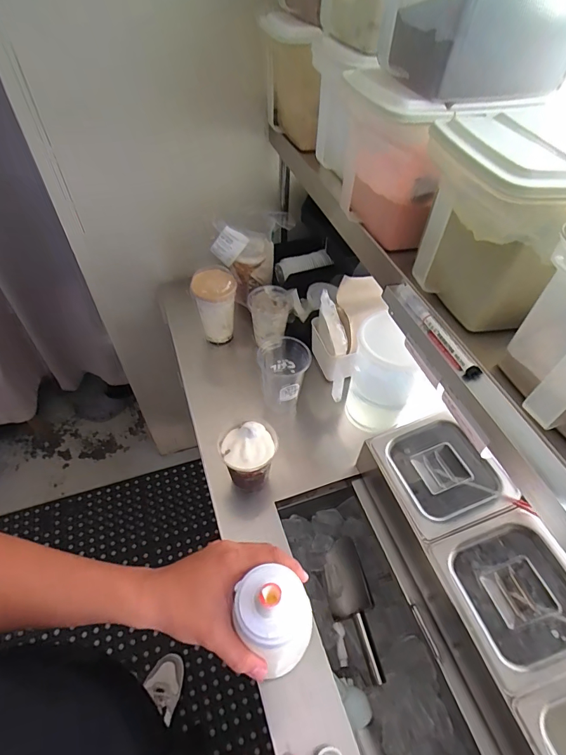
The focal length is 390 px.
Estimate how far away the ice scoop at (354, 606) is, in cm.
75.7
